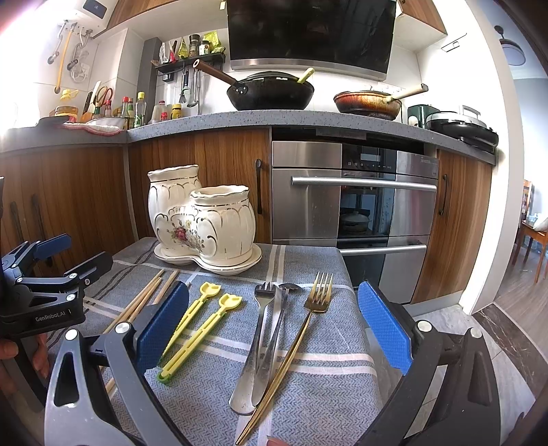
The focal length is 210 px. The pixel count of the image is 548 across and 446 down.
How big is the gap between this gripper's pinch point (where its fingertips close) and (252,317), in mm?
105

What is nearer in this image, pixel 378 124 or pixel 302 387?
pixel 302 387

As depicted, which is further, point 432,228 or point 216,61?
point 216,61

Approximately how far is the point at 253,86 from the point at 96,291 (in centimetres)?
74.1

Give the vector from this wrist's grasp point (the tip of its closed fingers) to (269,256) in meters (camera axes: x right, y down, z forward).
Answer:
(-0.005, 0.015, 0.213)

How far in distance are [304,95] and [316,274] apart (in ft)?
2.316

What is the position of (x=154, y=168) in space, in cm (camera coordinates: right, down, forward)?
(-36.2, -17.3, 56.5)

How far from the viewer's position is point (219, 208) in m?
0.251

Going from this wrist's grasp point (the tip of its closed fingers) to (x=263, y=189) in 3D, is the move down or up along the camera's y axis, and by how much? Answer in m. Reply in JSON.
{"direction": "up", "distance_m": 0.134}

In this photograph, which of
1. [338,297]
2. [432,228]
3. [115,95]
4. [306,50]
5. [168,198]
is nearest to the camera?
[338,297]

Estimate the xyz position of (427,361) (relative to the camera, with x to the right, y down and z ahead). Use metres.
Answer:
(0.051, 0.045, 0.044)

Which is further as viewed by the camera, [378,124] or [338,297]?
[378,124]

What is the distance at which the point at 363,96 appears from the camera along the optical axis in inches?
26.52

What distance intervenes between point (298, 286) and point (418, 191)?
1.926ft

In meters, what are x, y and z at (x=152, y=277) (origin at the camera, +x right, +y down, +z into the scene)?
(-0.182, 0.080, 0.280)

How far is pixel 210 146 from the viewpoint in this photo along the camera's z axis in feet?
1.802

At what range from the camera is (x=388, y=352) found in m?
0.066

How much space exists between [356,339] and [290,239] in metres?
0.471

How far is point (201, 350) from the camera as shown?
0.161 metres

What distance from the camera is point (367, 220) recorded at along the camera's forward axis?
24.28 inches

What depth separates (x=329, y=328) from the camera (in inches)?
7.42

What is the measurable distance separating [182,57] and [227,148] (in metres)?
0.804

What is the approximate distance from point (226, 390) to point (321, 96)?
1.249m

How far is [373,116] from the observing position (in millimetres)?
720

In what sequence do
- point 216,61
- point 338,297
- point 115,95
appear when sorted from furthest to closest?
point 216,61 → point 115,95 → point 338,297

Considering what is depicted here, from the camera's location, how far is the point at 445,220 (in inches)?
23.81

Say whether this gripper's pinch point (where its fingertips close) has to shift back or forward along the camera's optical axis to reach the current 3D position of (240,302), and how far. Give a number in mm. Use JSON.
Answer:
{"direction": "forward", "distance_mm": 100}
